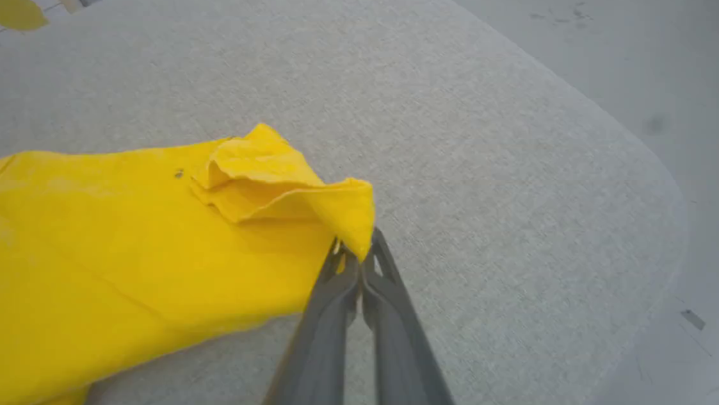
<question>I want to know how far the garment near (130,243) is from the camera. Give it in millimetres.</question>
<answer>157 millimetres</answer>
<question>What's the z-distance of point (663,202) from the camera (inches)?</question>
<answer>8.0 inches</answer>
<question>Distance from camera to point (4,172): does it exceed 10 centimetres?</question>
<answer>yep</answer>
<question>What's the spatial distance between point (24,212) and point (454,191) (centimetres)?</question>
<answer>24.3 centimetres</answer>
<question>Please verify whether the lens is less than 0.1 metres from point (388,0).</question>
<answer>nope</answer>
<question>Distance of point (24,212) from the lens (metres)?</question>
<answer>0.158 metres</answer>
